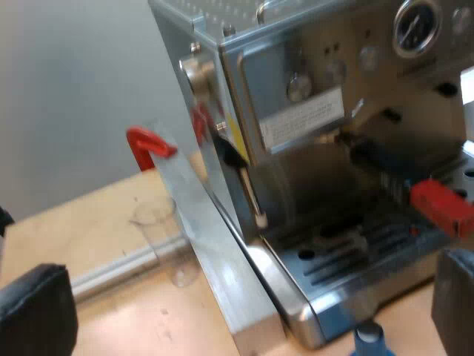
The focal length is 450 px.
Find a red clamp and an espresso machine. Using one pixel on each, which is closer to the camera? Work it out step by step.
Red clamp: pixel (440, 204), depth ≈ 31.0 cm
Espresso machine: pixel (324, 103), depth ≈ 34.4 cm
Comparison: 31.0 < 34.4
Answer: red clamp
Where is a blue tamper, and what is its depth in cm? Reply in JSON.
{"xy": [369, 339], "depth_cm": 38.1}
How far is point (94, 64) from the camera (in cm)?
145.6
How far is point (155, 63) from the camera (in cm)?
151.1
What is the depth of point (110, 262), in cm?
65.2
